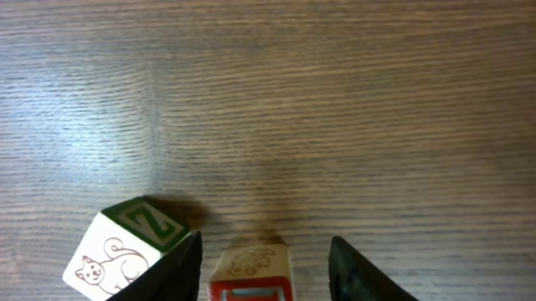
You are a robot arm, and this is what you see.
Left or right of the claw is the cat-picture block at (132, 233)? Format: JSON
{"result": "left"}
gap between jaw tips and the cat block at (252, 274)? Give it in cm. Roughly is fine. Format: JSON
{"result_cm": 1}
